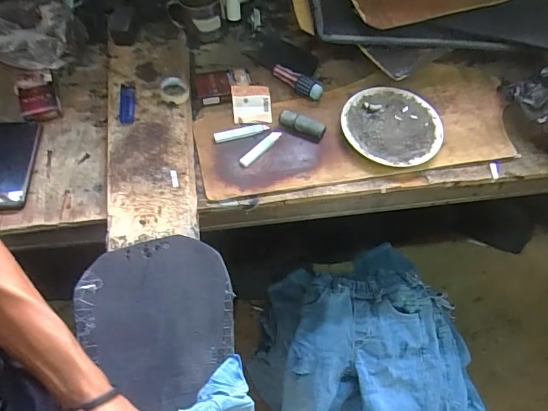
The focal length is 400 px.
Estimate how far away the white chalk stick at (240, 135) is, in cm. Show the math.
Opposite edges: (213, 139), (268, 127)
Actual size ≈ 9.5 cm
Size in the image = √((268 − 213)² + (139 − 127)²) = 56 px
Distance from the camera = focal length × actual size ÷ size in the image = 400 × 9.5 ÷ 56 = 67.9 cm
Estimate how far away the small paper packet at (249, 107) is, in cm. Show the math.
Opposite edges: (231, 105), (271, 105)
Actual size ≈ 6.9 cm
Size in the image = 271 − 231 = 40 px
Distance from the camera = focal length × actual size ÷ size in the image = 400 × 6.9 ÷ 40 = 69.0 cm
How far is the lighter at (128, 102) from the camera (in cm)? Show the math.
Opposite edges: (128, 84), (126, 125)
Actual size ≈ 6.8 cm
Size in the image = √((128 − 126)² + (125 − 84)²) = 41 px
Distance from the camera = focal length × actual size ÷ size in the image = 400 × 6.8 ÷ 41 = 66.3 cm
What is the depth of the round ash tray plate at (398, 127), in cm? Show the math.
Opposite edges: (340, 127), (443, 127)
Actual size ≈ 18.0 cm
Size in the image = 443 − 340 = 103 px
Distance from the camera = focal length × actual size ÷ size in the image = 400 × 18.0 ÷ 103 = 69.9 cm
